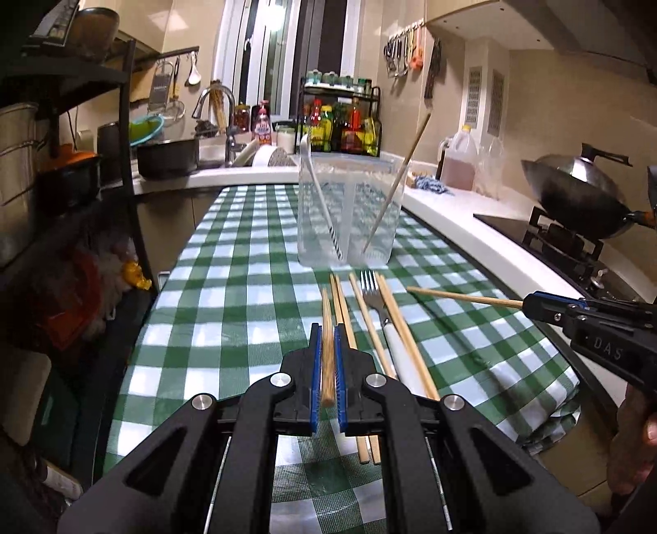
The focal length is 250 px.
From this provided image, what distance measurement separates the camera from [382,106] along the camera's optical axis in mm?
1069

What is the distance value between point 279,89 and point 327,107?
32.6 centimetres

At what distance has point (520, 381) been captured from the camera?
0.19 m

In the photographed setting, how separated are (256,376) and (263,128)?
3.852 feet

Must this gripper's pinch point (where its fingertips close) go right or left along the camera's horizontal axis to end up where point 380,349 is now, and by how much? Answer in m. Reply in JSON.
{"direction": "right", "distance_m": 0.048}

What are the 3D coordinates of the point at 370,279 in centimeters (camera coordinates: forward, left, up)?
(33.6, -5.5, -1.7)

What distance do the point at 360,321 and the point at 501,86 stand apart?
3.681 ft

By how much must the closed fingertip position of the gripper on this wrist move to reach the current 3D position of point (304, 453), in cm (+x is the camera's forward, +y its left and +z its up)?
(0.9, 1.7, -9.3)

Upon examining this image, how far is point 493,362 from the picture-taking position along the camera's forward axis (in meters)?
0.22

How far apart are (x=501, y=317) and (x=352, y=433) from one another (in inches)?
12.25

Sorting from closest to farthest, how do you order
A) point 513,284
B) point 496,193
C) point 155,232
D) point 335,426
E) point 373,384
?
point 373,384 < point 335,426 < point 513,284 < point 155,232 < point 496,193

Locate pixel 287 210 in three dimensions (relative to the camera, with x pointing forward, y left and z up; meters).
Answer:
(0.559, 0.095, 0.129)

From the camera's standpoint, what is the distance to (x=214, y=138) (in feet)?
3.15

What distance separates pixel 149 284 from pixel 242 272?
2.191 feet

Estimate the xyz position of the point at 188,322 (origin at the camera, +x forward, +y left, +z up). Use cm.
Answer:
(23.4, 15.0, -5.8)

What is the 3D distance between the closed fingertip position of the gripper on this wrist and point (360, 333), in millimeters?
126

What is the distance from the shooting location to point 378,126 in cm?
109.3

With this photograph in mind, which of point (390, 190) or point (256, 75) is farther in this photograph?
point (256, 75)

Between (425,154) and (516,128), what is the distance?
1.431ft

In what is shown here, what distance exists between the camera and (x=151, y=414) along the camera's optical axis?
13.7 cm

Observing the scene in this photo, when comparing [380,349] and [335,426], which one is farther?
[380,349]

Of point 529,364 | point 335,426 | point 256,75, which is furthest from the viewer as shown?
point 256,75

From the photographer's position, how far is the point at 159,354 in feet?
0.62

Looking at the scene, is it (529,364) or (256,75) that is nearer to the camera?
(529,364)

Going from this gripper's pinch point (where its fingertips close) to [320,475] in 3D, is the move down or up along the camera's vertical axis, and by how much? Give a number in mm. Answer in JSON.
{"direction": "down", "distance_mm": 102}

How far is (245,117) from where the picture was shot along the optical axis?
1.07 meters

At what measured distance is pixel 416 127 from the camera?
852mm
